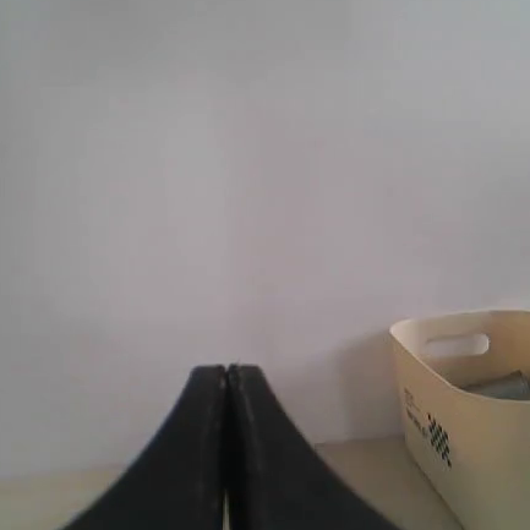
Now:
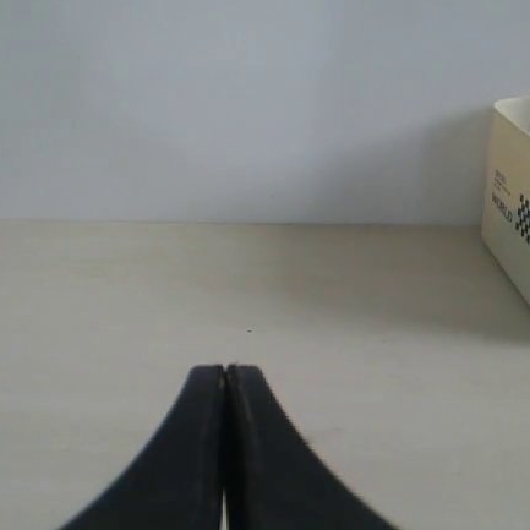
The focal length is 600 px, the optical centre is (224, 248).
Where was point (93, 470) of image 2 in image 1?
out of view
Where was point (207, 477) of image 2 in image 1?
on the gripper
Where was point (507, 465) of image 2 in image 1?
out of view
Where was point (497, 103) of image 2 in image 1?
[393, 327]
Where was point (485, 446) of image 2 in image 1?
out of view
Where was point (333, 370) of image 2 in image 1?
out of view
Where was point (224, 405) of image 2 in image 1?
on the gripper
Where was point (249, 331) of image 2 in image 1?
out of view
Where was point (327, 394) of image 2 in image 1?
out of view
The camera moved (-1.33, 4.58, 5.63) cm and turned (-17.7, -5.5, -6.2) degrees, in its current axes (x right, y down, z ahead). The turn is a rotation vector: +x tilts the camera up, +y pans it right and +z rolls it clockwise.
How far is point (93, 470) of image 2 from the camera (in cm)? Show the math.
Match in image 1: out of view, so can't triangulate
Depth: about 38.5 cm
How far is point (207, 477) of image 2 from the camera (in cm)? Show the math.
Match in image 1: it moves with the camera, so can't triangulate
Depth: about 7.8 cm
